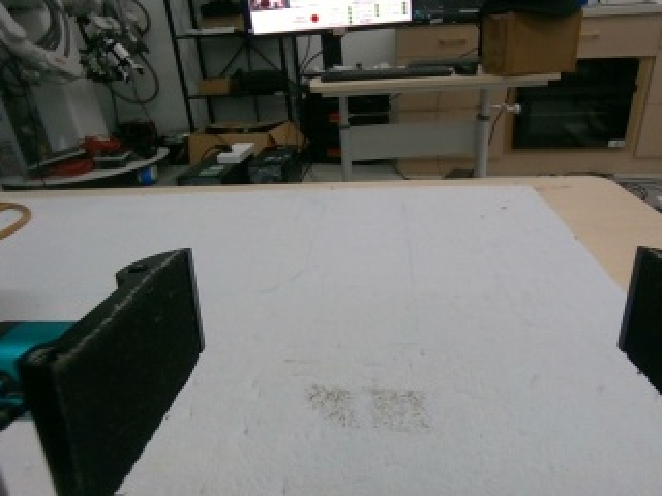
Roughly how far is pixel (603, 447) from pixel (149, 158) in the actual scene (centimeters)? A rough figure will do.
326 centimeters
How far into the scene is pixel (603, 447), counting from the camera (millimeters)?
166 millimeters
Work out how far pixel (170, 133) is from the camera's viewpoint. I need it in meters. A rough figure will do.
3.49 meters
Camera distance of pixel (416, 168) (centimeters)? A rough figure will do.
275 centimeters
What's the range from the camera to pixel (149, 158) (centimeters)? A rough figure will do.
308 centimeters
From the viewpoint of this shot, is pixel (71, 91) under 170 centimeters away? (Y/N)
N
